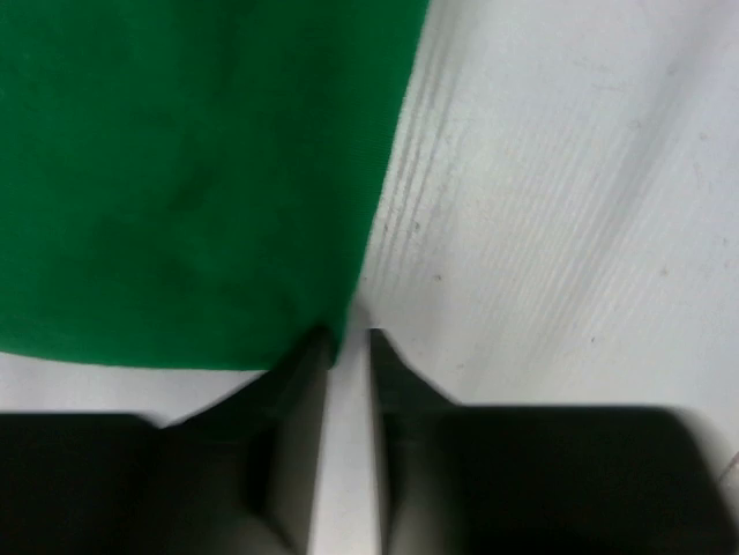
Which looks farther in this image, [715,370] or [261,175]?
[715,370]

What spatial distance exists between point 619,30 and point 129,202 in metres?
0.14

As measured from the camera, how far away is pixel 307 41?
0.11 meters

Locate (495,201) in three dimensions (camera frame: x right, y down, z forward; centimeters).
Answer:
(4.1, -2.6, 14.1)

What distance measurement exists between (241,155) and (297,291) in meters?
0.04

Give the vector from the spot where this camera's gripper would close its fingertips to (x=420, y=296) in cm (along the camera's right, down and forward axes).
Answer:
(2.4, -1.3, 0.2)

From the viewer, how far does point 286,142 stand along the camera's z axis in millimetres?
120

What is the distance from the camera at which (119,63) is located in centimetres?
10.3

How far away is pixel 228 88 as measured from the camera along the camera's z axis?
111 mm

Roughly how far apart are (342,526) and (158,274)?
0.14 m

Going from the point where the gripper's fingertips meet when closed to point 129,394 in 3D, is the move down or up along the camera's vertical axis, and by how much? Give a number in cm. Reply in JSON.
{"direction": "down", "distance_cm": 2.0}

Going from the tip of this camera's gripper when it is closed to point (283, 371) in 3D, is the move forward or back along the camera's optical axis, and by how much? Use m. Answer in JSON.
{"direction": "back", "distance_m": 0.047}

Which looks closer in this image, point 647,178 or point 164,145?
point 164,145

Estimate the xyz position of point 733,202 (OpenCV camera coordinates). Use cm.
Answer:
(13.0, -2.9, 15.7)

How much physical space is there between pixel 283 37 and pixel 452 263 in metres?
0.08

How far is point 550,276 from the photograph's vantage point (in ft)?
0.52

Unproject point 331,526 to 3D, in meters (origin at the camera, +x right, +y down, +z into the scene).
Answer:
(-0.014, 0.106, 0.196)

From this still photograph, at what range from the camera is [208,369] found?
0.15 metres

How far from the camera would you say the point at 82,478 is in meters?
0.03

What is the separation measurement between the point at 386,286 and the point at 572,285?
0.225 feet

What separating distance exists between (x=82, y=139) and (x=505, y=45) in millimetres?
112

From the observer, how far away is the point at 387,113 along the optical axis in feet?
0.40

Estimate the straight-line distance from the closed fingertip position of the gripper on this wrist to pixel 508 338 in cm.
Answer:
6.1

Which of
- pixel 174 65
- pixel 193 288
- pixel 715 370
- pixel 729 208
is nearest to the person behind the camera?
pixel 174 65

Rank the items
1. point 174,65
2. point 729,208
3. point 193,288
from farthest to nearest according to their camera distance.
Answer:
1. point 729,208
2. point 193,288
3. point 174,65

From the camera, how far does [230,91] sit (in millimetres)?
111
